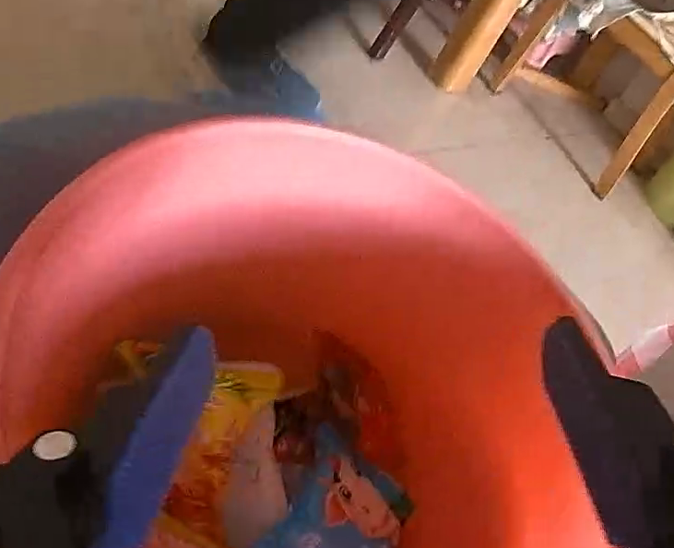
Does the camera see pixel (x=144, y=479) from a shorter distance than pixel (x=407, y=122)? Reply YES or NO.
YES

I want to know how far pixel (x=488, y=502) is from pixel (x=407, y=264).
Straight-line distance, pixel (x=488, y=502) to pixel (x=407, y=264): 4.3in.

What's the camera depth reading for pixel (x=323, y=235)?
Pixel (x=323, y=235) sits 9.2in from the camera.

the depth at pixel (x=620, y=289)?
Looking through the camera, pixel (x=620, y=289) is about 45.3in away.

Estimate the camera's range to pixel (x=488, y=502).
In camera coordinates, pixel (x=488, y=502) has a depth of 8.8in.

